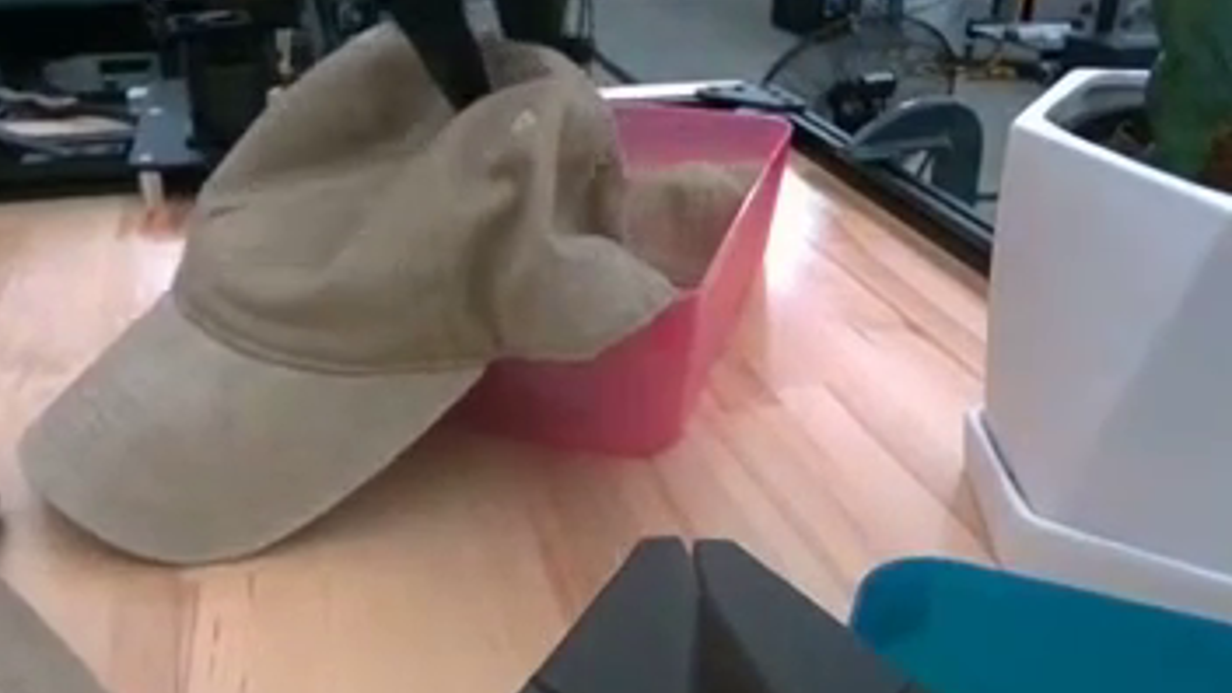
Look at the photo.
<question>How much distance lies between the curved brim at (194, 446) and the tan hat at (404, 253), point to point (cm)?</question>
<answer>9.7cm</answer>
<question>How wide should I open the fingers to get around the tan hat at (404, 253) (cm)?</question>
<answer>12.0cm</answer>
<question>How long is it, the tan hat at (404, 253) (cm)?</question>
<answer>23.1cm</answer>
